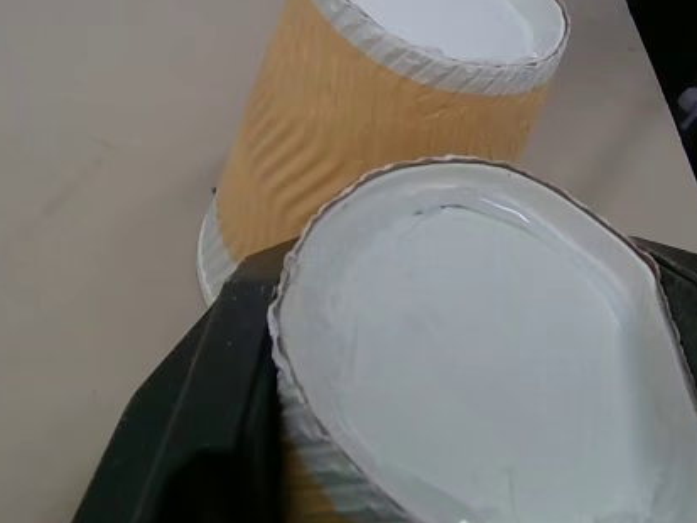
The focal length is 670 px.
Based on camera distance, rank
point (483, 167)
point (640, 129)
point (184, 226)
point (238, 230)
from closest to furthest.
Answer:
1. point (483, 167)
2. point (238, 230)
3. point (184, 226)
4. point (640, 129)

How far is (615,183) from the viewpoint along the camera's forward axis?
9.32 inches

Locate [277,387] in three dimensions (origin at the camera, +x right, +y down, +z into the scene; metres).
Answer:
(-0.007, 0.012, 0.066)

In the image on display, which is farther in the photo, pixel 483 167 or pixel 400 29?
pixel 400 29

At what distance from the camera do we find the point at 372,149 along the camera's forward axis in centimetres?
11.6

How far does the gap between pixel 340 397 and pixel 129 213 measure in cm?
12.1

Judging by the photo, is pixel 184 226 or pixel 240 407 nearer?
pixel 240 407

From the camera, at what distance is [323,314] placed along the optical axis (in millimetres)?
67

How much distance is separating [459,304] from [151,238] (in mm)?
111

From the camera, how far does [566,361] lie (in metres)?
0.068

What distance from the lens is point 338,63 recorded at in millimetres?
111

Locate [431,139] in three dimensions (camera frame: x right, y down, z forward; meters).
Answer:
(0.015, -0.021, 0.115)

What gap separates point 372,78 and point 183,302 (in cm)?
7.5

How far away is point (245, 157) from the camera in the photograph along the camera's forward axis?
0.444 feet

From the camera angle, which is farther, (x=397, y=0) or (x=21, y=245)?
(x=21, y=245)

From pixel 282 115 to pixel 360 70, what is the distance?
0.068 feet

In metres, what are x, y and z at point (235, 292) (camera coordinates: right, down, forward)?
(-0.014, 0.004, 0.083)

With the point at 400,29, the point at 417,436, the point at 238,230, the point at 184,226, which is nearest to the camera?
the point at 417,436

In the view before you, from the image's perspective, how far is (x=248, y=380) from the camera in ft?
0.213

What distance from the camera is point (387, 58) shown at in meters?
0.106

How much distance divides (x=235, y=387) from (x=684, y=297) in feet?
0.169

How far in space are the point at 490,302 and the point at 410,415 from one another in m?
0.017

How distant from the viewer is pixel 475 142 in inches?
4.62
